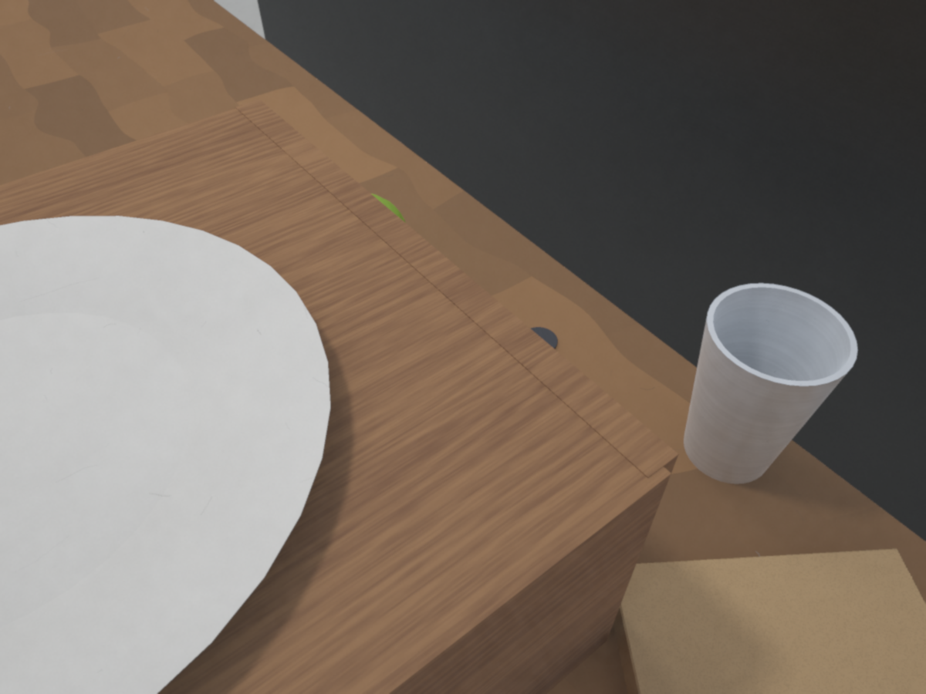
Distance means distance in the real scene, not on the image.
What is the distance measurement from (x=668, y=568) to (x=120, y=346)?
27.1 centimetres

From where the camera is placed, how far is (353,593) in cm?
20.9

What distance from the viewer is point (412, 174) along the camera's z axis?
2.060 ft

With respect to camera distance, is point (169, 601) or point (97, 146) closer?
point (169, 601)

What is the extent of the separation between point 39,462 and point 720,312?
31.6 cm

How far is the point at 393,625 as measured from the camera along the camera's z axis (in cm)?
20.2

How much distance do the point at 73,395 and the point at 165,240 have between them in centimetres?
8.0

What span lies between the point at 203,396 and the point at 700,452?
0.912 feet

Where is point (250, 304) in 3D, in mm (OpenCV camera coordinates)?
(-83, -17, 276)

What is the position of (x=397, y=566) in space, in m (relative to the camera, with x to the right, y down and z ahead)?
(-0.020, 0.067, 0.214)

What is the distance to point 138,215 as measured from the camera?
33.7cm

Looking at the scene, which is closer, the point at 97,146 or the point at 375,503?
the point at 375,503

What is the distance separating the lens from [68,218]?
310mm

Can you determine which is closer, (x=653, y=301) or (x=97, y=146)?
(x=97, y=146)

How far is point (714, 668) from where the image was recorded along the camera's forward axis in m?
0.316

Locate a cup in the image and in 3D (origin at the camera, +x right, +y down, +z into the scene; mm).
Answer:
(751, 401), at (142, 27, 345)

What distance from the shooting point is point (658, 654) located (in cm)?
32.0

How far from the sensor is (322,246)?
1.053 ft
